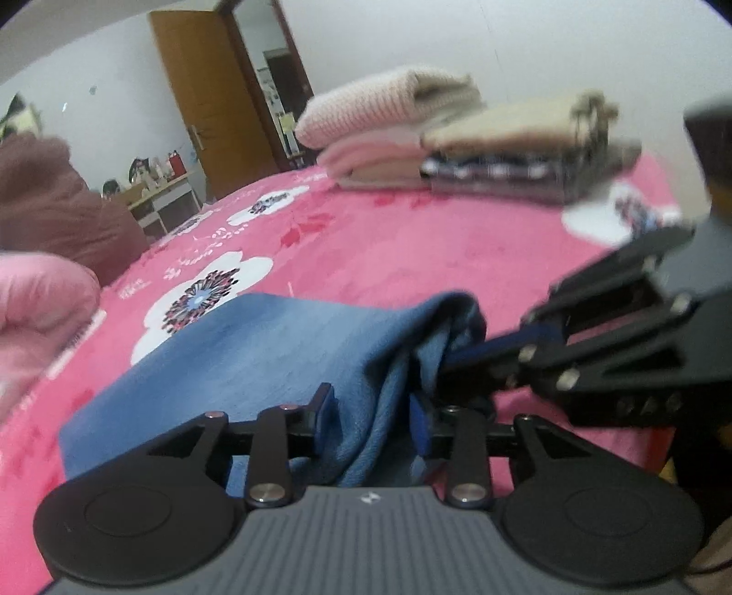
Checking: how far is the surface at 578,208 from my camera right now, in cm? 31.7 cm.
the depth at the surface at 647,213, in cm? 27.6 cm.
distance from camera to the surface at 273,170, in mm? 2486 mm.
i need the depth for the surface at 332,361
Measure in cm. 19.1 cm.
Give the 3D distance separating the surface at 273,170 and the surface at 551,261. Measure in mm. 2639 mm.
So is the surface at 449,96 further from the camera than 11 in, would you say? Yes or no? Yes.
